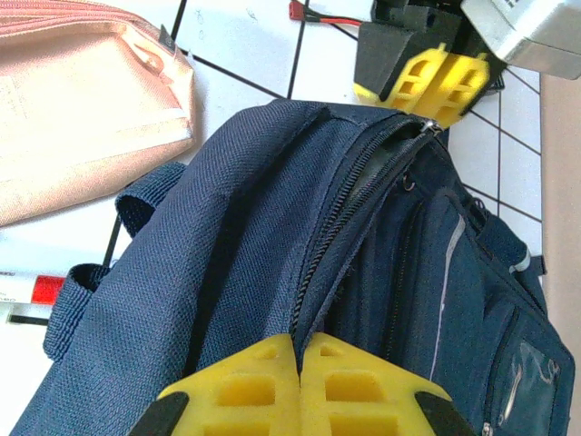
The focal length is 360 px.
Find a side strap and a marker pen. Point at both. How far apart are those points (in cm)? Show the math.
Side strap: pixel (136, 203), depth ≈ 14.1 cm
Marker pen: pixel (19, 286), depth ≈ 18.7 cm
Offset across the image ≈ 9.2 cm
Depth offset = 18.7 - 14.1 = 4.6 cm
Total distance = sqrt(offset across the image^2 + depth offset^2) = sqrt(9.2^2 + 4.6^2) = 10.3 cm
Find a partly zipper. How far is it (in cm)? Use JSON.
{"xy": [343, 208], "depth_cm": 10.9}
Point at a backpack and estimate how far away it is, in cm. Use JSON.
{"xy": [406, 249], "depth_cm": 18.8}
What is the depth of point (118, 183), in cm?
22.1
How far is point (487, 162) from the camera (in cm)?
43.8
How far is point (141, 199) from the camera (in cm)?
13.9
